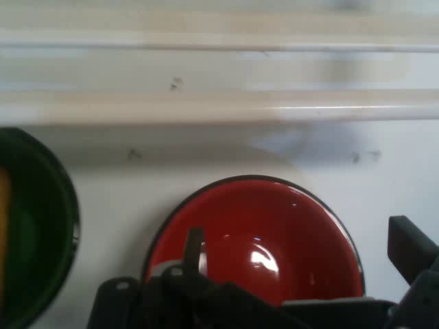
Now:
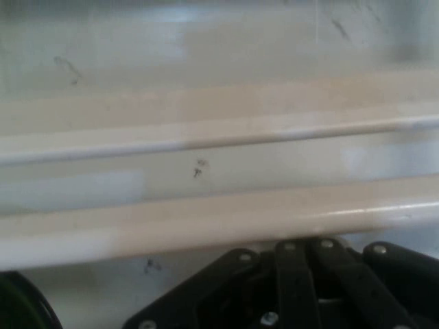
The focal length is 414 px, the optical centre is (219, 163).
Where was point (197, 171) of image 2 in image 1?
[173, 85]
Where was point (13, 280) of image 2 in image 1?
[35, 146]
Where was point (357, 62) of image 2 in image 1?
[309, 9]
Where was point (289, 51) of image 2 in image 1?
out of view
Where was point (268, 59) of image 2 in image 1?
out of view
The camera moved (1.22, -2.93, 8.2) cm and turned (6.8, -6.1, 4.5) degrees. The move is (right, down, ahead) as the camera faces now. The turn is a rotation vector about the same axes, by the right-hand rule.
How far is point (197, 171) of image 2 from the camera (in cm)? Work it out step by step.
In image 1: (173, 85)
Lens distortion: small
With the camera's turn undone = (173, 85) rotated by (-6.8, 6.1, -4.5) degrees = (214, 137)
Parallax in y = 137 - 171 = -34 px
Pixels from centre = 137 - 163 = -26 px
Depth = (focal length * move down - pixels from centre * move ahead) / parallax = (414 * (-2.93) - (-26) * 8.2) / (-34) = (-1213.02 - (-213.2)) / (-34) = -999.82 / (-34) = 29.4 cm
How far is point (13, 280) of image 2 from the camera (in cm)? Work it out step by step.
In image 1: (35, 146)
Lens distortion: small
With the camera's turn undone = (35, 146) rotated by (-6.8, 6.1, -4.5) degrees = (86, 207)
Parallax in x = 86 - 13 = 73 px
Pixels from centre = 86 - 219 = -133 px
Depth = (focal length * move right - pixels from centre * move ahead) / parallax = (414 * 1.22 - (-133) * 8.2) / 73 = (505.08 - (-1090.6)) / 73 = 1595.68 / 73 = 21.9 cm
